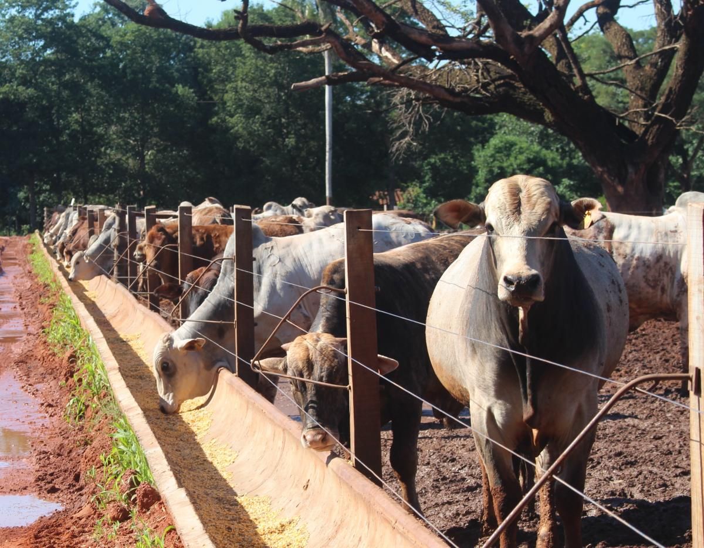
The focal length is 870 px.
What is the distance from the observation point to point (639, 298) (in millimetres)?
10625

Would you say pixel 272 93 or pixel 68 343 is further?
pixel 272 93

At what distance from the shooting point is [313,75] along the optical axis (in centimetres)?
4581

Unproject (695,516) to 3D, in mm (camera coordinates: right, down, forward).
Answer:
(1024, 723, 2600)

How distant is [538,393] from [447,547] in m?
1.24

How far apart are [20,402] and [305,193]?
125 feet

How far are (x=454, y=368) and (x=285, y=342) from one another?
11.0ft

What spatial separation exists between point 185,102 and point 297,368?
4762 centimetres

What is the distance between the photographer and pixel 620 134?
13320mm

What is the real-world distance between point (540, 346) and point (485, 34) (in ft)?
37.9

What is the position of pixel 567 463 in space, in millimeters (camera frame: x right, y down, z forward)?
(1114, 983, 4520)

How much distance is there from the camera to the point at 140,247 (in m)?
13.3

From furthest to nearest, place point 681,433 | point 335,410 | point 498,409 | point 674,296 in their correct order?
point 674,296 → point 681,433 → point 335,410 → point 498,409

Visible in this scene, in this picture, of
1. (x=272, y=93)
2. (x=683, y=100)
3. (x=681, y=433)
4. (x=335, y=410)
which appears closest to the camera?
(x=335, y=410)

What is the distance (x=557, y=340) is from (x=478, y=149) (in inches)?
1451

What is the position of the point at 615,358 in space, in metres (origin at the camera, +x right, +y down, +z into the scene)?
(1.68, 0.54, 5.56)

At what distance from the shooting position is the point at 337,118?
1785 inches

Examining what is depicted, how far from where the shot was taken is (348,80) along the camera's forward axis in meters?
12.4

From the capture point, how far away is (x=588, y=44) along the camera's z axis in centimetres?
5372

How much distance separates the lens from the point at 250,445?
248 inches

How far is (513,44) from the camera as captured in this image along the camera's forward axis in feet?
37.1

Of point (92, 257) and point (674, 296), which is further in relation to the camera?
point (92, 257)

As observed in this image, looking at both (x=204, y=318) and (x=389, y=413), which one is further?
(x=204, y=318)
